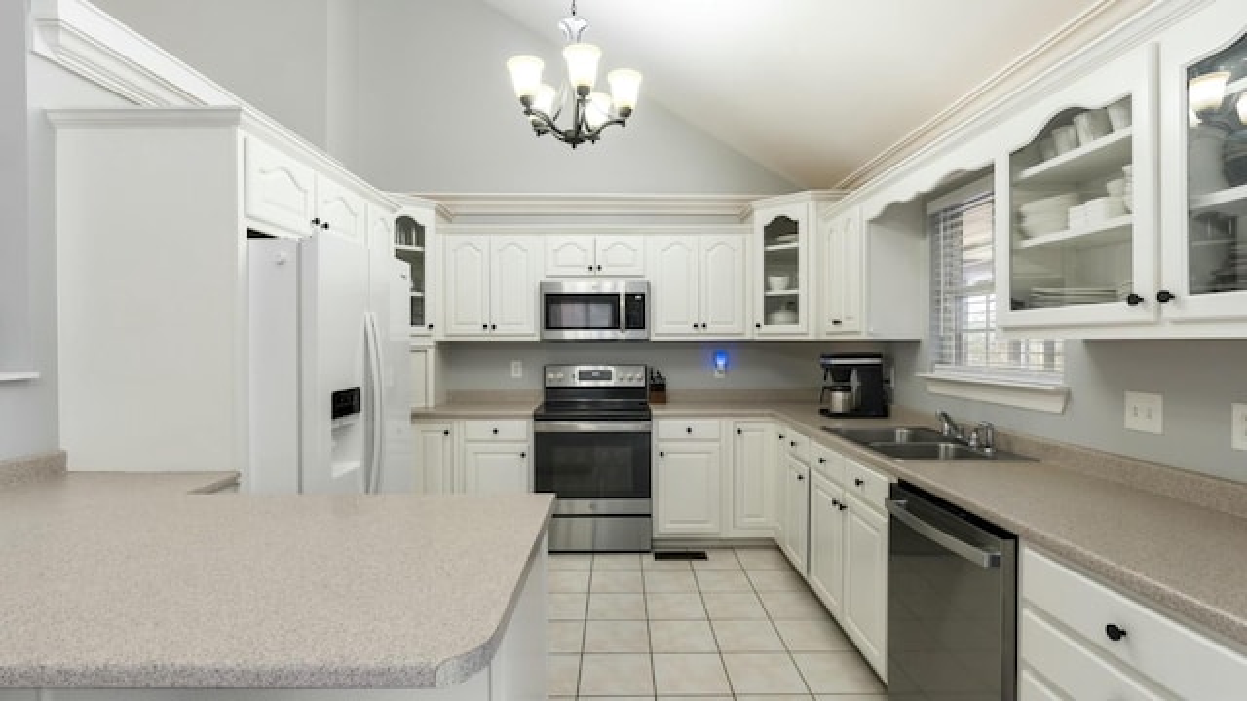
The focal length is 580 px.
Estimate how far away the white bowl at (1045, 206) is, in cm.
171.7
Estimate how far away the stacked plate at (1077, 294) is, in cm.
161.1
